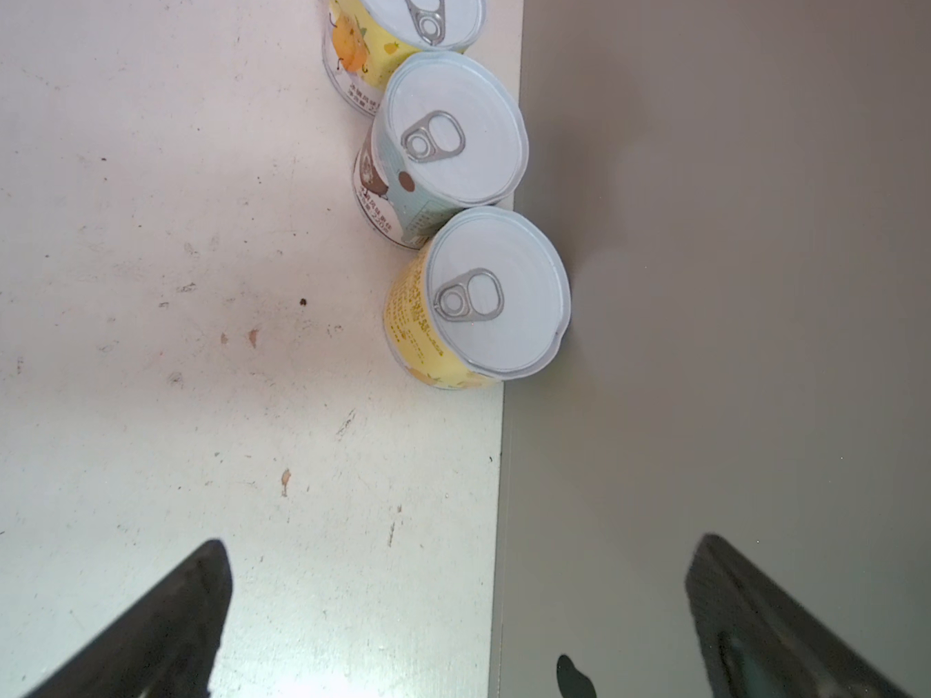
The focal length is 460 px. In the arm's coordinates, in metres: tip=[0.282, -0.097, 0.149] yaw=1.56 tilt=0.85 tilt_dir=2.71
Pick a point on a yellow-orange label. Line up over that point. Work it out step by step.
Yellow-orange label: at (431, 359)
Spot straight below the gripper: (322, 506)
Gap right in the picture: about 0.038 m
Gap up in the picture: about 0.060 m
Picture right, in the arm's axes = (cos(yaw), sin(yaw)) = (cos(1.56), sin(1.56)) = (0.011, 1.000)
Picture up, in the arm's axes = (-sin(yaw), cos(yaw)) = (-1.000, 0.011)
Move = gap right * picture right + gap up * picture up = 0.038 * (0.011, 1.000) + 0.060 * (-1.000, 0.011) = (-0.060, 0.039) m
New position = tip + move = (0.282, -0.097) + (-0.060, 0.039) = (0.222, -0.058) m
Length of the move = sqrt((-0.060)^2 + 0.039^2) = 0.072 m
Lined up before the move (within 0.02 m)? 0.072 >= 0.02, so no
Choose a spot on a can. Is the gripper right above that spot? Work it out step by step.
Can: at (476, 310)
Spot straight below the gripper: (322, 506)
Gap right in the picture: about 0.049 m
Gap up in the picture: about 0.078 m
Picture right, in the arm's axes = (cos(yaw), sin(yaw)) = (cos(1.56), sin(1.56)) = (0.011, 1.000)
Picture up, in the arm's axes = (-sin(yaw), cos(yaw)) = (-1.000, 0.011)
Move = gap right * picture right + gap up * picture up = 0.049 * (0.011, 1.000) + 0.078 * (-1.000, 0.011) = (-0.077, 0.050) m
New position = tip + move = (0.282, -0.097) + (-0.077, 0.050) = (0.205, -0.047) m
Length of the move = sqrt((-0.077)^2 + 0.050^2) = 0.092 m
Lined up (within 0.02 m)? 0.092 >= 0.02, so no
